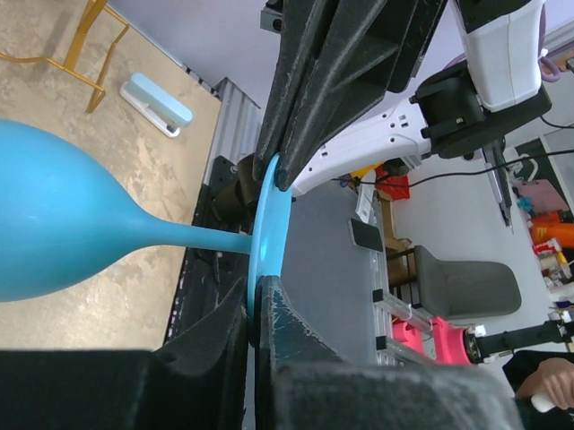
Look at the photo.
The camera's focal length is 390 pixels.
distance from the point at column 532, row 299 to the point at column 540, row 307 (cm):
5.9
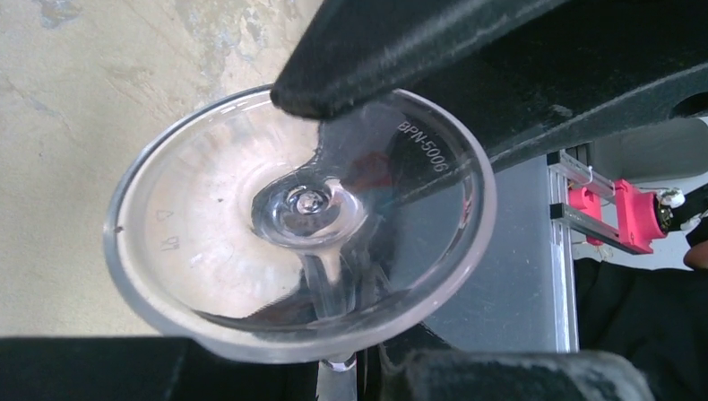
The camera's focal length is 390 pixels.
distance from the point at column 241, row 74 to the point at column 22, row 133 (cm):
18.8
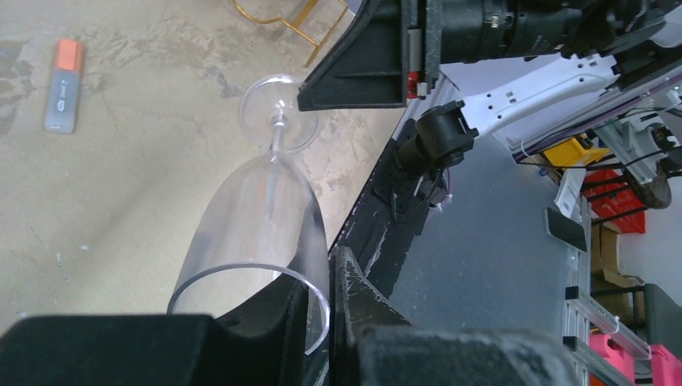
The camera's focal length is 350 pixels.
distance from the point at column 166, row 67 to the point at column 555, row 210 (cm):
83.8
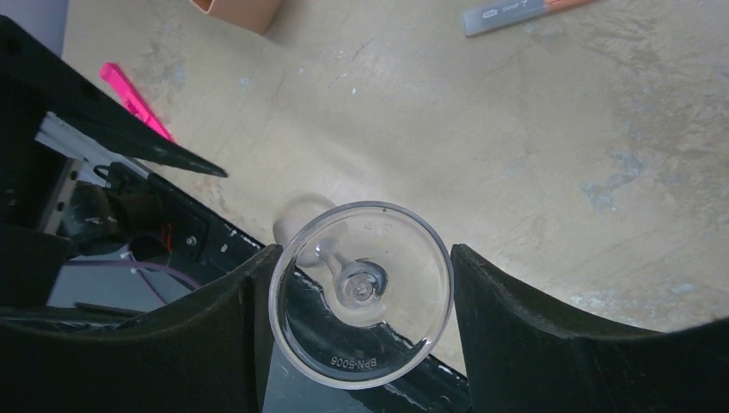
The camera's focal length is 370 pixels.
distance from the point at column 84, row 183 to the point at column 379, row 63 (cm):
37.4
